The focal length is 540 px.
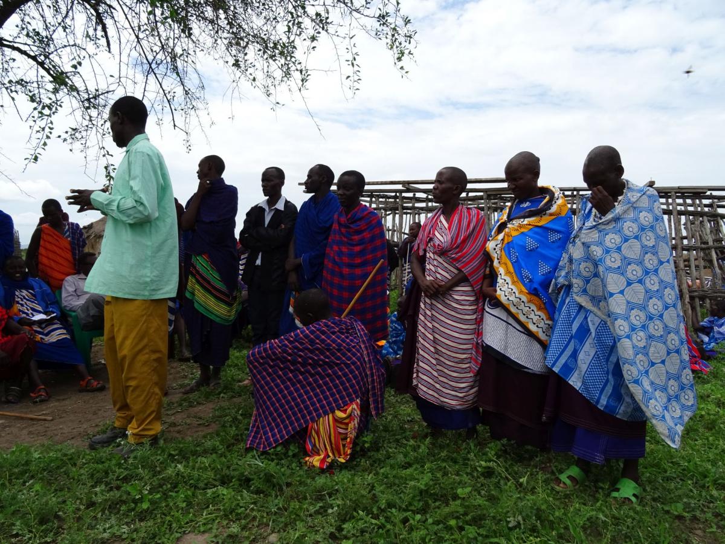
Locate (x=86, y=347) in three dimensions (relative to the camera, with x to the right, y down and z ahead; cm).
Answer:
(-295, 81, 583)

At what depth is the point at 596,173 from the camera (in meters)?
2.89

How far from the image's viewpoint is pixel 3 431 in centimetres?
414

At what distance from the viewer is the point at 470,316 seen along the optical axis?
3.55 m

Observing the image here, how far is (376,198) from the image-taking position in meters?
12.0

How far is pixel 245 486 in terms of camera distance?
9.62ft

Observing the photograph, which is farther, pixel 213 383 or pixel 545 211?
pixel 213 383

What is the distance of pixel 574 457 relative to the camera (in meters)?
3.25

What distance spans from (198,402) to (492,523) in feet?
9.63

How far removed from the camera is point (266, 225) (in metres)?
4.80

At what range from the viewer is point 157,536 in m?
2.46

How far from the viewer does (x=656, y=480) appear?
122 inches

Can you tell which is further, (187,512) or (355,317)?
(355,317)

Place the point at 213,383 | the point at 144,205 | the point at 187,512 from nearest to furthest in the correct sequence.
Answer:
the point at 187,512
the point at 144,205
the point at 213,383

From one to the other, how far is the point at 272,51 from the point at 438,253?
11.3 ft

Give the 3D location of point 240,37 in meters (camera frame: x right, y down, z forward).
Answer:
(-1.31, -2.52, 5.85)

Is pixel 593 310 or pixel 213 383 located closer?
pixel 593 310

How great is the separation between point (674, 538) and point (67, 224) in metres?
6.35

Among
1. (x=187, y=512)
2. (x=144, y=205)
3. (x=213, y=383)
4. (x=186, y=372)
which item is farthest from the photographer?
(x=186, y=372)

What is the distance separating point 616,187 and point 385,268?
5.98 ft

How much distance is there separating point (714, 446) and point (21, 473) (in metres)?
4.44

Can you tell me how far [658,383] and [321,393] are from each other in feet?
6.10

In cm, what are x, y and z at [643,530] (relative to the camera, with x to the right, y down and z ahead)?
(130, 119, 251)
